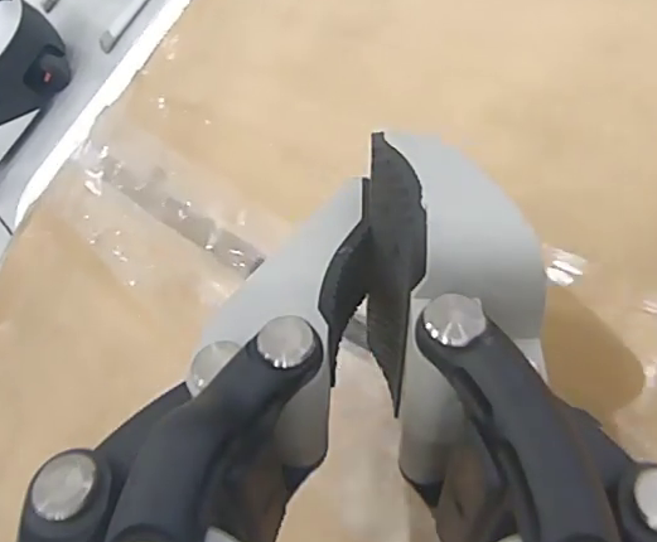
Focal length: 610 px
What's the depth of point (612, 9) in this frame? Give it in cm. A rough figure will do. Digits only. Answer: 14
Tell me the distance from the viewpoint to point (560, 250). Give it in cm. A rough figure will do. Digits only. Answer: 13
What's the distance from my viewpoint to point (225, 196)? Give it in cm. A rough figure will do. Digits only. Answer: 20
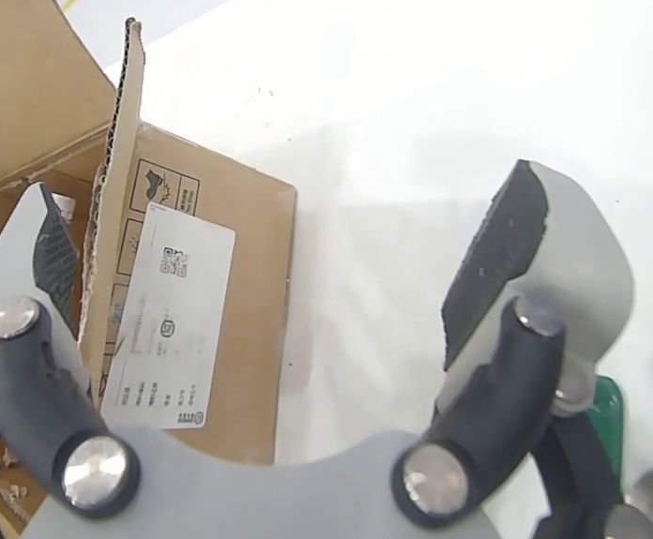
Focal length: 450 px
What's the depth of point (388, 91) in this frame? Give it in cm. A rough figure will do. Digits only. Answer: 34
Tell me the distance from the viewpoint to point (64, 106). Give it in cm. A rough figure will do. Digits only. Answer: 27
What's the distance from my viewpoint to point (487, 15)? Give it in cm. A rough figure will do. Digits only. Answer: 29
